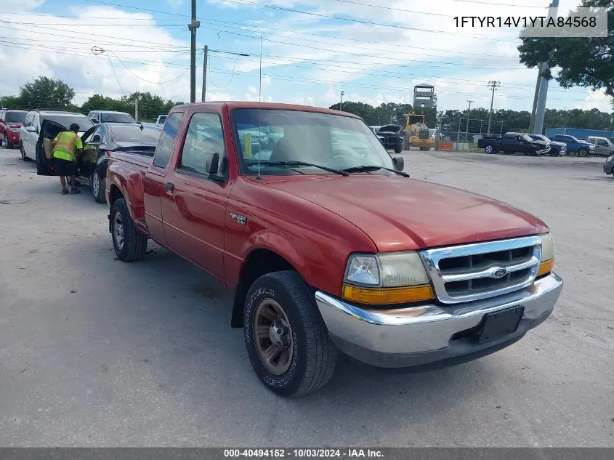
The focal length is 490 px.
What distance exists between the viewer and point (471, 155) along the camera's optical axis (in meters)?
35.7

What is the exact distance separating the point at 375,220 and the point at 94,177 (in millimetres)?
9030

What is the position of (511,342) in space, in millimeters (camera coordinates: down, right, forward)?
(696, 1261, 3008)

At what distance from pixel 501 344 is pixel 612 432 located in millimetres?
826

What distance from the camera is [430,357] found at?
2621 millimetres

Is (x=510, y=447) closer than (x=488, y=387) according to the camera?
Yes

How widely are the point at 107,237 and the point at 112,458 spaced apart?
208 inches

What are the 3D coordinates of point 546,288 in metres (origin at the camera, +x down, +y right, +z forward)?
(0.38, 1.54, 3.13)

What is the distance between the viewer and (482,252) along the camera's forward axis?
2768 millimetres

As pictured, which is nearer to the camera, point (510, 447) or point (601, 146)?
point (510, 447)

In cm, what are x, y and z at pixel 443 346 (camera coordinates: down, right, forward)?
(63, 74, 263)

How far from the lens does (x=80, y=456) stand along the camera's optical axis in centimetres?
253

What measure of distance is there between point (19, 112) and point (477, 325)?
25157 millimetres

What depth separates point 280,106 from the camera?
4.18 m

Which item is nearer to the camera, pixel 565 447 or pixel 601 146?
pixel 565 447

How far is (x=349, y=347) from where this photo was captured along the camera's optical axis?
262 cm

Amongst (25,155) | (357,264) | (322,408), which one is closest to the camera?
(357,264)

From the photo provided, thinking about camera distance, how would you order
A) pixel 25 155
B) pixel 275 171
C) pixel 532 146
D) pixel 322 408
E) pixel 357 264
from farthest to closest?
1. pixel 532 146
2. pixel 25 155
3. pixel 275 171
4. pixel 322 408
5. pixel 357 264

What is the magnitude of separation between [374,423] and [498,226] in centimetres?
141

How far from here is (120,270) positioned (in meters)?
5.69

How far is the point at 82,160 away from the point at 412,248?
9728 millimetres

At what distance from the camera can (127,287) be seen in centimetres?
512

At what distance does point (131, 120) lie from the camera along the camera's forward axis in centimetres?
2053
